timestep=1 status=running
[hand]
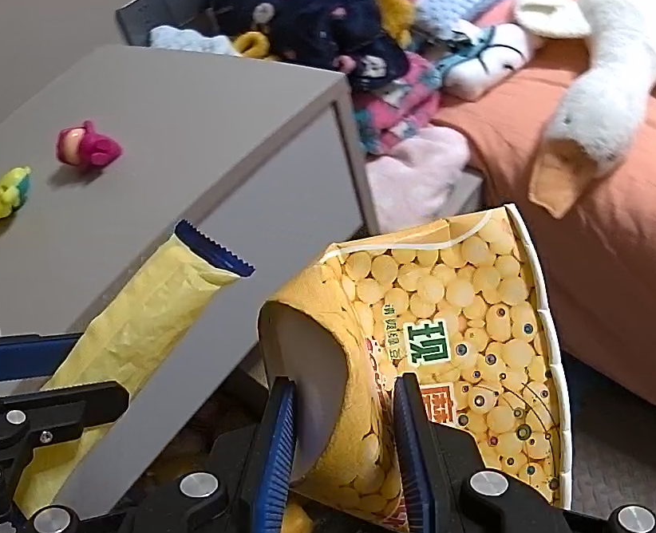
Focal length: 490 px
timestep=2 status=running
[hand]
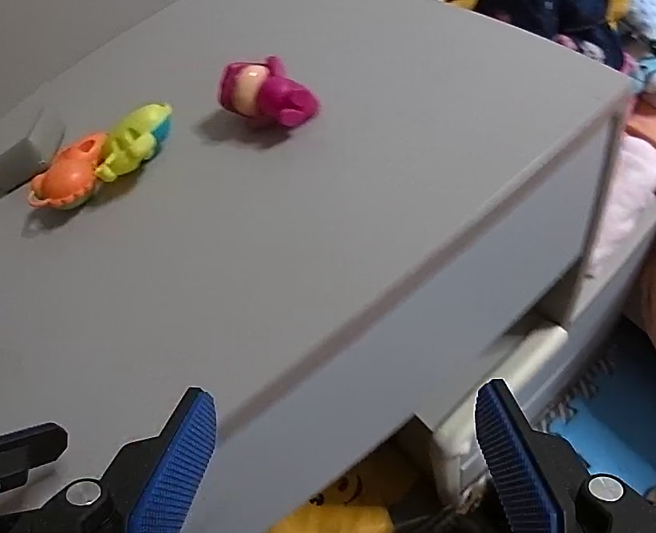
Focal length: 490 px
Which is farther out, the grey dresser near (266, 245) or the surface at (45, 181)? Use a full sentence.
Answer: For the grey dresser near (266, 245) versus the surface at (45, 181), the deeper object is the surface at (45, 181).
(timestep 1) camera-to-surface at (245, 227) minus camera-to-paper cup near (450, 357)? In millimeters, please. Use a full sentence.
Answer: The depth of the surface at (245, 227) minus the depth of the paper cup near (450, 357) comes out to 259 millimeters.
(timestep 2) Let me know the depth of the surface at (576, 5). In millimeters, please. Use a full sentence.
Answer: The camera sees the surface at (576, 5) at a depth of 430 millimeters.
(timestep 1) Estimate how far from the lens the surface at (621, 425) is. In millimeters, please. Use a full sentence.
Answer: From the lens, the surface at (621, 425) is about 813 millimeters away.
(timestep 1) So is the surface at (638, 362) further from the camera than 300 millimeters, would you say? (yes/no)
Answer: yes
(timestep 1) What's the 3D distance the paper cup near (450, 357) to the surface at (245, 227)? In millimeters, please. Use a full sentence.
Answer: The distance from the paper cup near (450, 357) to the surface at (245, 227) is 283 millimeters.
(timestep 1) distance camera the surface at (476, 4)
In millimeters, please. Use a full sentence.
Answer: The image puts the surface at (476, 4) at a depth of 798 millimeters.
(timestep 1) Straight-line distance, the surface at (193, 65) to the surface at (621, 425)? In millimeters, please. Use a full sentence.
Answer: The 3D distance between the surface at (193, 65) and the surface at (621, 425) comes to 962 millimeters.
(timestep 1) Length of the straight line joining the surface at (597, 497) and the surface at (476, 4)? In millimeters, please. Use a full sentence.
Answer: Between the surface at (597, 497) and the surface at (476, 4), the distance is 957 millimeters.
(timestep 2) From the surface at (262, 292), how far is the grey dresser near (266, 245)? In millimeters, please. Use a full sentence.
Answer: The real-world distance between the surface at (262, 292) and the grey dresser near (266, 245) is approximately 27 millimeters.
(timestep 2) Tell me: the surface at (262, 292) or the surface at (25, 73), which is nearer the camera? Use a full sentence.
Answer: Of the two, the surface at (262, 292) and the surface at (25, 73), the one nearest the camera is the surface at (262, 292).
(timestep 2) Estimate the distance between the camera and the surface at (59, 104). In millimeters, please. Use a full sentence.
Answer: The z-distance from the camera to the surface at (59, 104) is 433 millimeters.
